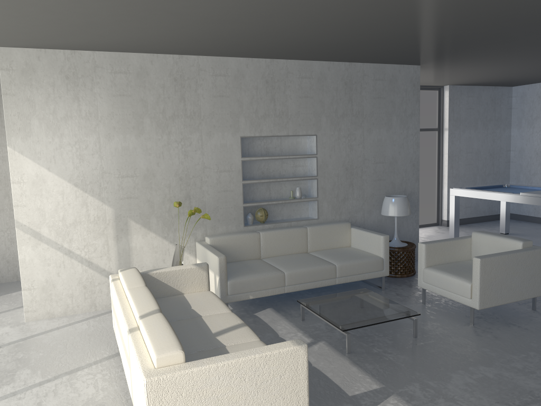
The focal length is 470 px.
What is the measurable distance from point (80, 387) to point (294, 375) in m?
1.68

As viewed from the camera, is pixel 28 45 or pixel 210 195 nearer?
pixel 28 45

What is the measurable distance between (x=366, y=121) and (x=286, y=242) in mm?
1805

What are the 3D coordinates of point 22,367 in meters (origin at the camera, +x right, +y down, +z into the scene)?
(-1.84, 1.22, 3.48)

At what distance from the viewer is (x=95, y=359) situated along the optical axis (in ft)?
11.7

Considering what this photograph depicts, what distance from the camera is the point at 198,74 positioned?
15.7 ft

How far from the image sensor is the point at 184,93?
4759mm

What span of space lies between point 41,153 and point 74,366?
6.47 feet

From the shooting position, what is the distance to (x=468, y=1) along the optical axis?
3.19 meters

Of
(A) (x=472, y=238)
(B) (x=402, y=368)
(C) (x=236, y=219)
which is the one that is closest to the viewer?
(B) (x=402, y=368)

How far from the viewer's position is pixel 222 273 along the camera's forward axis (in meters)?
4.23

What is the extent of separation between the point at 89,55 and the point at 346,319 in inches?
130

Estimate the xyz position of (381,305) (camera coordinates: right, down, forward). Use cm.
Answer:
(95, 87, 398)

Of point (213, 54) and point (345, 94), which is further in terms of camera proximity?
point (345, 94)

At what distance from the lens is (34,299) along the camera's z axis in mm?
4406

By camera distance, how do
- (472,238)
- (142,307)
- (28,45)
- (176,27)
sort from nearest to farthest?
1. (142,307)
2. (176,27)
3. (28,45)
4. (472,238)

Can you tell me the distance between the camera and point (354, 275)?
4787mm

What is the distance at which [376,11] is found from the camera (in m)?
3.37

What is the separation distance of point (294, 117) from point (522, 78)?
14.9 feet

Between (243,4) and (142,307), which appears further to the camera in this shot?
(243,4)

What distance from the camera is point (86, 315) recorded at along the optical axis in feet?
14.9

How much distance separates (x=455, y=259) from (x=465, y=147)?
4.49 m

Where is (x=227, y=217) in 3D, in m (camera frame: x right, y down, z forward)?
(-0.47, 0.15, 5.07)
